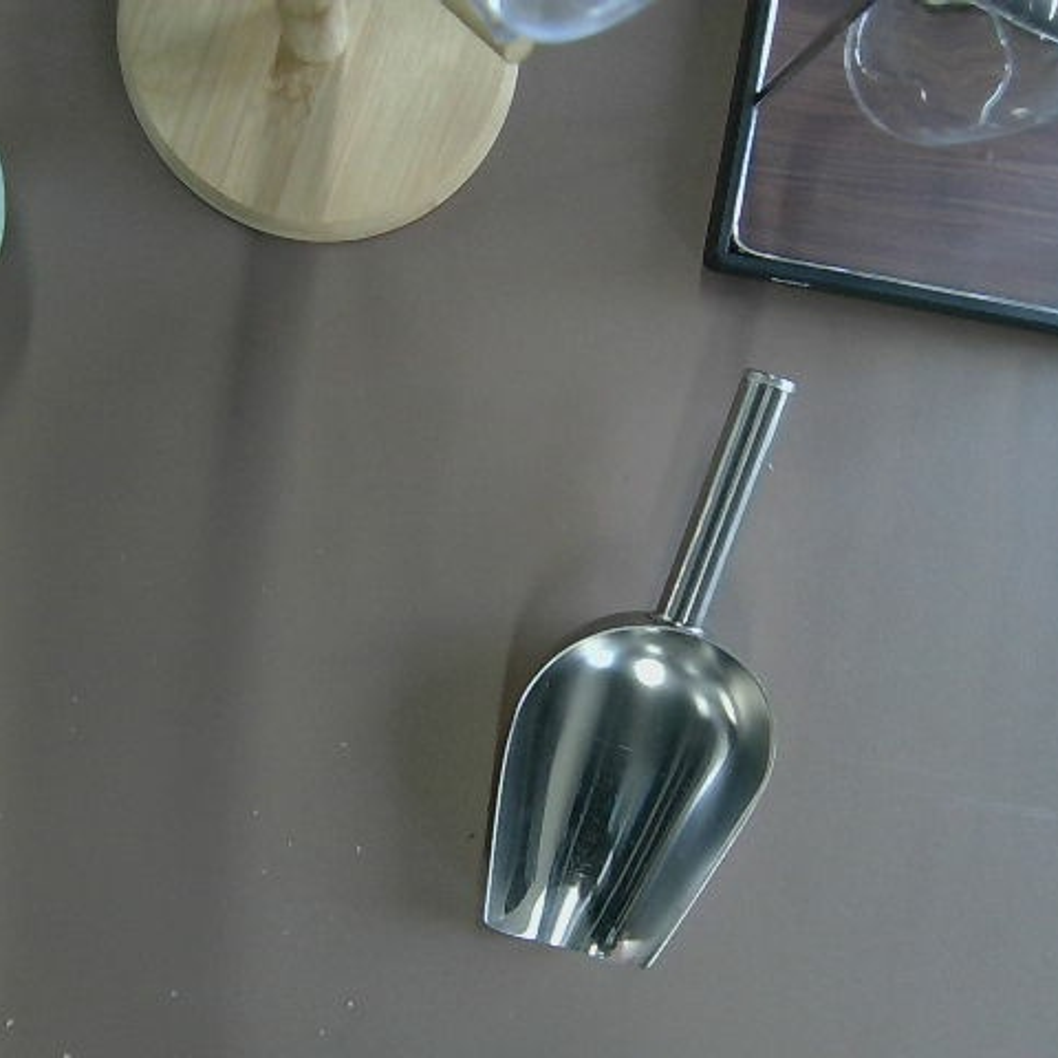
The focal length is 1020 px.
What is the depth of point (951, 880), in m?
0.424
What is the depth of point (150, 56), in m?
0.377
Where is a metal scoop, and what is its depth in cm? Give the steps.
Position in the image: (635, 785)
Endpoints: (591, 626), (772, 735)
Size in pixels = √((772 − 591)² + (735 − 626)²) = 211 px
True size ≈ 7.8 cm
Depth = focal length × true size ÷ size in pixels = 1020 × 7.8 ÷ 211 = 37.7 cm
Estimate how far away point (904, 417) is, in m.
0.412
